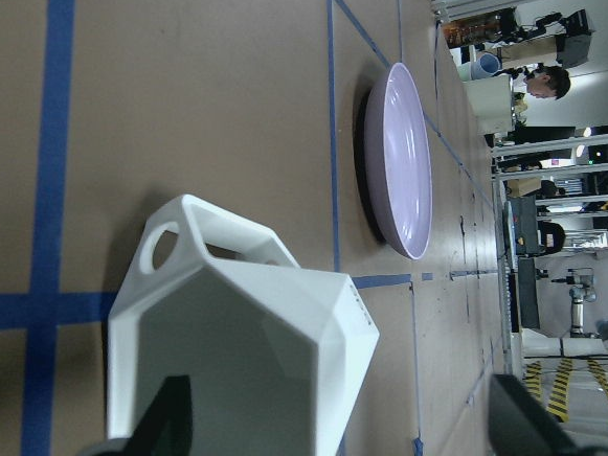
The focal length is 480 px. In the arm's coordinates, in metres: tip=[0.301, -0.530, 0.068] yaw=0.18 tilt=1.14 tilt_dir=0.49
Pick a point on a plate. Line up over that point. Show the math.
Plate: pixel (398, 163)
Going straight down, the gripper lands at: (341, 380)
Offset right in the image ~ 0.357 m
Offset up in the image ~ 0.169 m
Image right, in the arm's axes = (cos(yaw), sin(yaw)) = (cos(0.18), sin(0.18)) = (0.984, 0.179)
Image up, in the arm's axes = (-sin(yaw), cos(yaw)) = (-0.179, 0.984)
Move = offset right * image right + offset up * image up = 0.357 * (0.984, 0.179) + 0.169 * (-0.179, 0.984) = (0.321, 0.230) m
Target = tip + move = (0.301, -0.530) + (0.321, 0.230) = (0.622, -0.300) m
Distance to move = sqrt(0.321**2 + 0.230**2) = 0.395 m
Lined up before the move (within 0.02 m)? 0.395 >= 0.02, so no
